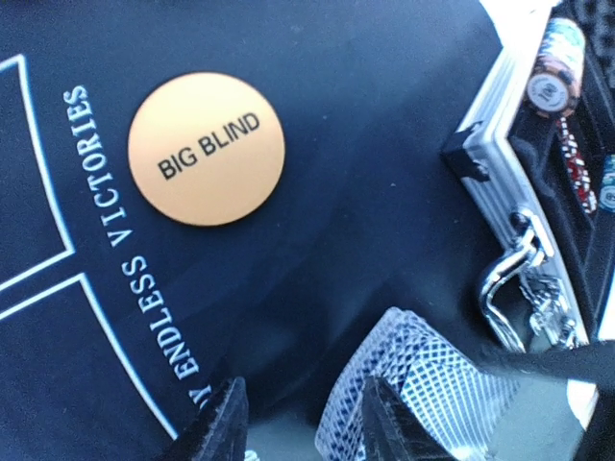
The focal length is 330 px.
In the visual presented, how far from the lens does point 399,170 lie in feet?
0.413

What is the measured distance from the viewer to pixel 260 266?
0.336 feet

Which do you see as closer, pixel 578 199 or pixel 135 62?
pixel 135 62

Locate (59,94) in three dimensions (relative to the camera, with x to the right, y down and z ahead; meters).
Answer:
(-0.077, -0.041, 0.077)

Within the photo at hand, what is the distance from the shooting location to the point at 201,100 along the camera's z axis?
0.094 meters

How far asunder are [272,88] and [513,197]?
110 mm

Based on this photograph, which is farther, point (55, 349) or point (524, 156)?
point (524, 156)

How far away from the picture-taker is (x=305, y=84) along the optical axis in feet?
0.363

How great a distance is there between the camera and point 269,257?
104mm

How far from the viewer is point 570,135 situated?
16.8 cm

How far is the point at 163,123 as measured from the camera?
0.090m

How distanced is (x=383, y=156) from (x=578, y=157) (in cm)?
17.3

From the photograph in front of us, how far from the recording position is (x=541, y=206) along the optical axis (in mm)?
119

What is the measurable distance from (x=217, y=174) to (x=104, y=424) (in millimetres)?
90

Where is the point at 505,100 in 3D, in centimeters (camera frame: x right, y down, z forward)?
(9.0, -5.7, 12.0)

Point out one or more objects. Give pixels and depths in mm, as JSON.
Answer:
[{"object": "orange BIG BLIND disc", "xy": [207, 148], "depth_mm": 95}, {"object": "open metal case", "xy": [500, 144], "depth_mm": 109}]

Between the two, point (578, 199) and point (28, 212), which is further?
point (578, 199)

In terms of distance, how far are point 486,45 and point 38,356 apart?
26.4 cm
